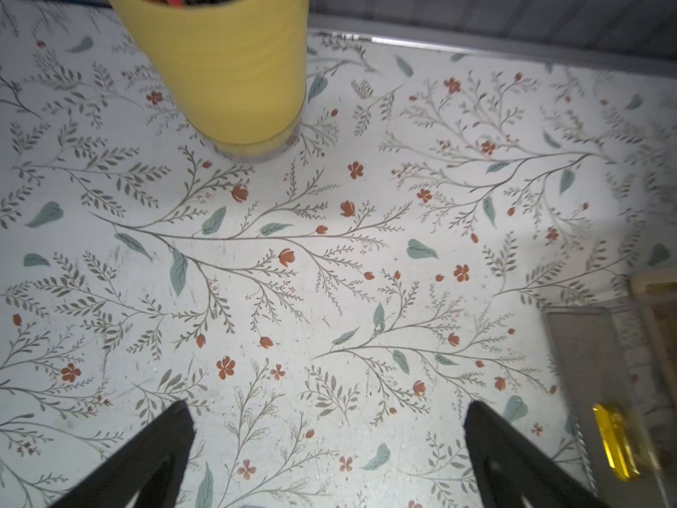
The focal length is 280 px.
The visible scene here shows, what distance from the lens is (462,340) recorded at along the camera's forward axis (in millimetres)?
273

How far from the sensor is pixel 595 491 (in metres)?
0.264

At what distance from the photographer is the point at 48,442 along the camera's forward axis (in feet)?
0.720

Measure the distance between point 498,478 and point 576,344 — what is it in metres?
0.225

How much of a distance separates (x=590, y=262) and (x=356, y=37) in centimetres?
33.2

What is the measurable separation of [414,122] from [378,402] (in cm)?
26.2

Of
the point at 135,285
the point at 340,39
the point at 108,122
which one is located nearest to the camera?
the point at 135,285

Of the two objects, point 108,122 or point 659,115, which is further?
point 659,115

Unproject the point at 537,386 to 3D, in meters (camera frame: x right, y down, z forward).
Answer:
(0.185, 0.116, 0.275)

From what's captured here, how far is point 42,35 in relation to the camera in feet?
0.897

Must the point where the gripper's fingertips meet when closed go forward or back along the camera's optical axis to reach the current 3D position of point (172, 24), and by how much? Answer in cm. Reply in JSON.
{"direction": "forward", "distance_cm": 3.4}

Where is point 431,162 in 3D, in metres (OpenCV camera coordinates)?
(0.096, -0.088, 0.300)

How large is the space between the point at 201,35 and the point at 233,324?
0.198 metres

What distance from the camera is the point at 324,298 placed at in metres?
0.264

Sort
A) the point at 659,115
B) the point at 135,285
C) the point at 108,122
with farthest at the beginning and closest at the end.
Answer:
the point at 659,115 → the point at 108,122 → the point at 135,285

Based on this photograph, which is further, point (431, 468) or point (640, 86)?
point (640, 86)

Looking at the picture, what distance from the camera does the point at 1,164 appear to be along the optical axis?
250 millimetres

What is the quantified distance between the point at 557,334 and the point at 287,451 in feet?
0.842

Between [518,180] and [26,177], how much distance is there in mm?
480

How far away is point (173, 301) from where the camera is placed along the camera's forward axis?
0.248 m

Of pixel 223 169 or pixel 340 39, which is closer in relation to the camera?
pixel 223 169

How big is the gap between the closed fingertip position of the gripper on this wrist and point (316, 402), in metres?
0.170

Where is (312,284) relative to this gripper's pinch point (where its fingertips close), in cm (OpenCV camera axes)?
(-2.1, -2.3, 17.0)

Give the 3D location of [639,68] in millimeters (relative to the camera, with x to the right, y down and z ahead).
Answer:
(353, -204, 348)

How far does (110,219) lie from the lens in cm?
25.3

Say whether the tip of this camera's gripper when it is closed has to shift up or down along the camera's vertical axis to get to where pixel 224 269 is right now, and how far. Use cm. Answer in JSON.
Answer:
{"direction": "up", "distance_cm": 3.7}

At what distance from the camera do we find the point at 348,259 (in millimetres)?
273
